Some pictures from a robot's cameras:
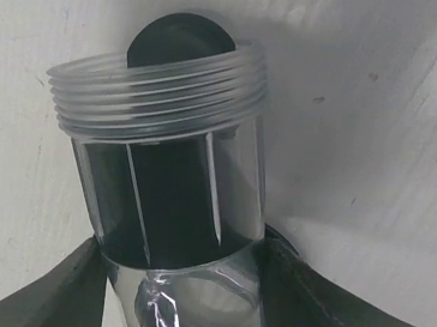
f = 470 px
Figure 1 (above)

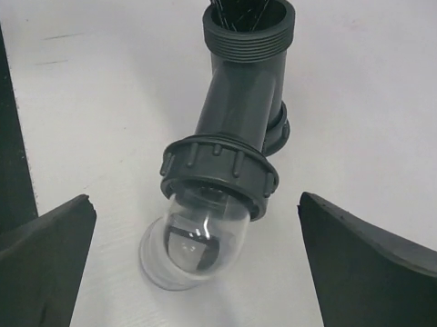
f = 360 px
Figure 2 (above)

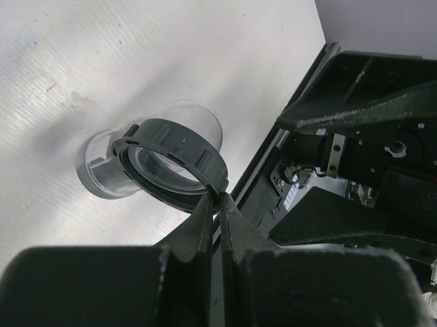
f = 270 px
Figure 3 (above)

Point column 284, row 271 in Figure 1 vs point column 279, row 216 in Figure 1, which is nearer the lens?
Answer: Point column 284, row 271 in Figure 1 is nearer.
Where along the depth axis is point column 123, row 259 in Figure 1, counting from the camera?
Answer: Approximately 12.7 cm.
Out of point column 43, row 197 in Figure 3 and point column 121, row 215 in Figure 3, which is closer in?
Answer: Point column 43, row 197 in Figure 3, it seems.
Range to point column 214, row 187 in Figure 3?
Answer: About 13.5 cm.
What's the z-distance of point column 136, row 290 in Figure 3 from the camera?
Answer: Around 3.2 cm.
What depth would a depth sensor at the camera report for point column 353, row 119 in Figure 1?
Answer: Its depth is about 16.1 cm.
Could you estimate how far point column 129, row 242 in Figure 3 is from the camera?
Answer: Its depth is about 31.4 cm.
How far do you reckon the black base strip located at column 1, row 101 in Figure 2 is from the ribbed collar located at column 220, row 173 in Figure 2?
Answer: Roughly 28.2 cm.
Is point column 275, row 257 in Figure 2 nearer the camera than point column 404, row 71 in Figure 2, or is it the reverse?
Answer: Point column 275, row 257 in Figure 2.
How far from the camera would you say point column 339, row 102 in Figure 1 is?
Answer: I'd say 16.0 cm.
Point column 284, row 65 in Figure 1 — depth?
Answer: Close to 15.9 cm.
